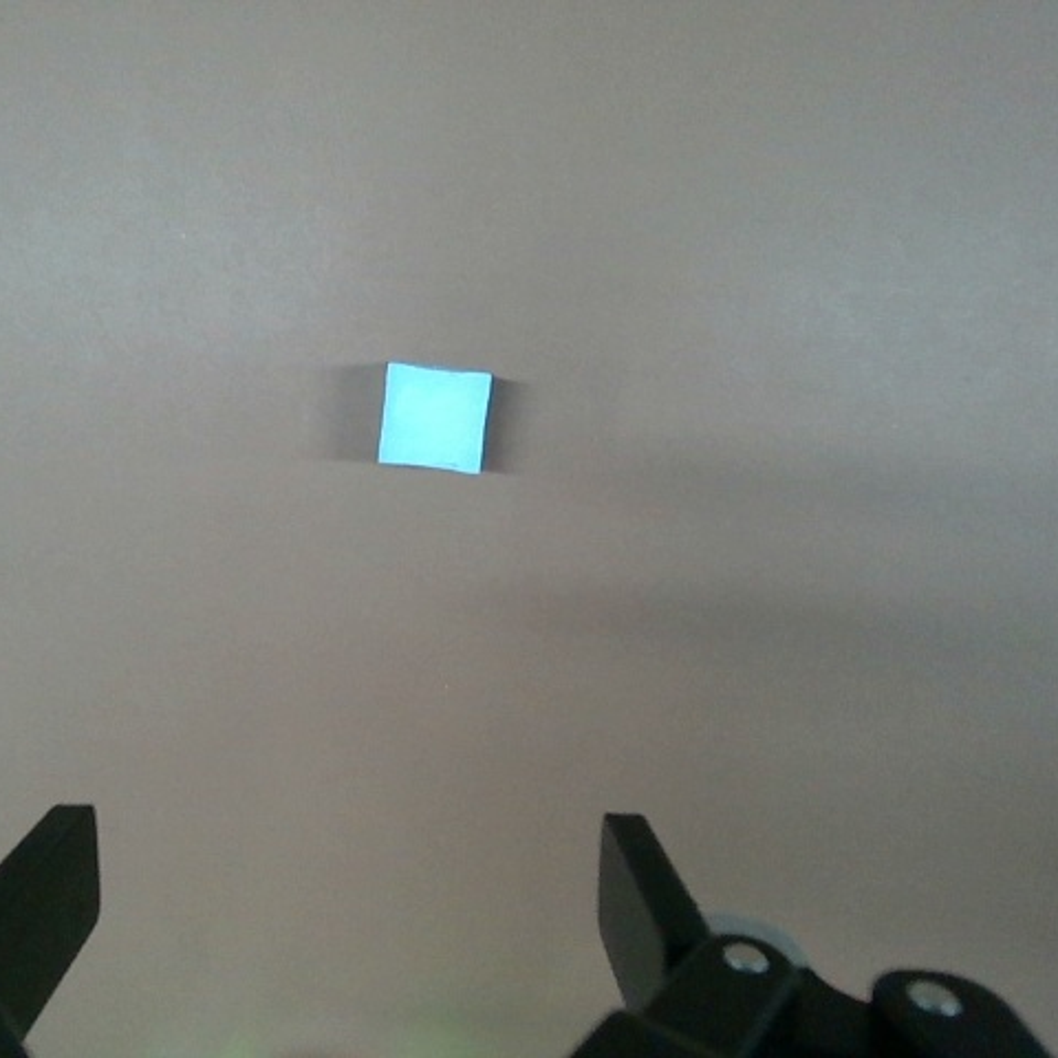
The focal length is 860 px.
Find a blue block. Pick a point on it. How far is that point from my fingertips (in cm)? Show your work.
Where the fingertips would meet: pixel (350, 861), depth ≈ 16.4 cm
Blue block: pixel (433, 408), depth ≈ 50.1 cm
Ahead = object depth - fingertip depth = 50.1 - 16.4 = 33.7 cm
Right of the fingertips ≈ 2.8 cm
Down from the fingertips ≈ -13.8 cm
Distance = √(ahead² + right² + down²) = √(33.7² + 2.8² + (-13.8)²) = 36.5 cm
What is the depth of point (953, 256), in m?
0.531
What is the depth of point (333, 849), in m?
0.624
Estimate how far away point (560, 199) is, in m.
0.535
